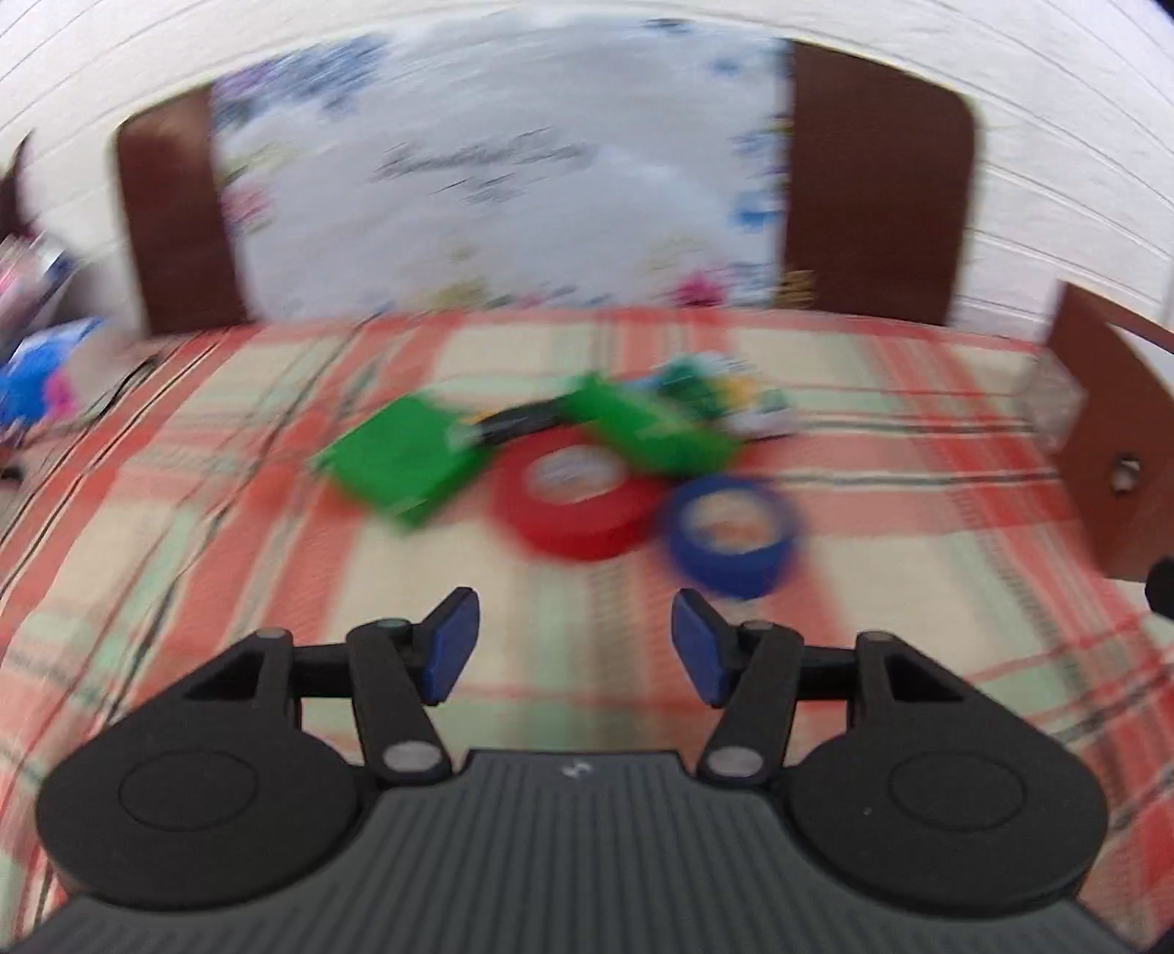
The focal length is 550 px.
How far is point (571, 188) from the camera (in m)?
0.359
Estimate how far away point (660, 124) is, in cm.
32.7
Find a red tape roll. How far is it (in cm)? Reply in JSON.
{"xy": [564, 492], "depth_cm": 21.2}
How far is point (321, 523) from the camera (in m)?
0.221
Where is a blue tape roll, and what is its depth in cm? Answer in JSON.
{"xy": [731, 531], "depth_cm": 19.5}
